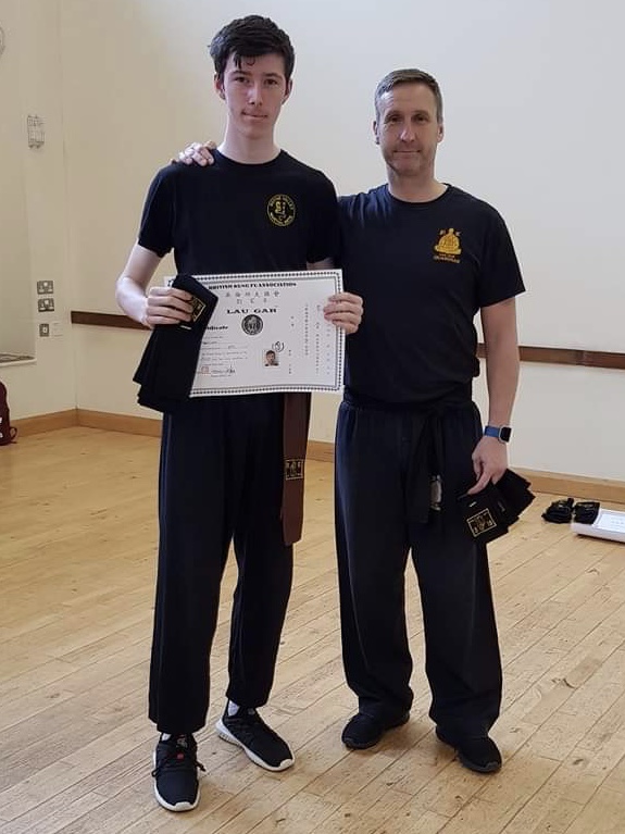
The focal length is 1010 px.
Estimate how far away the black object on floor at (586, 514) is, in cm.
423.8
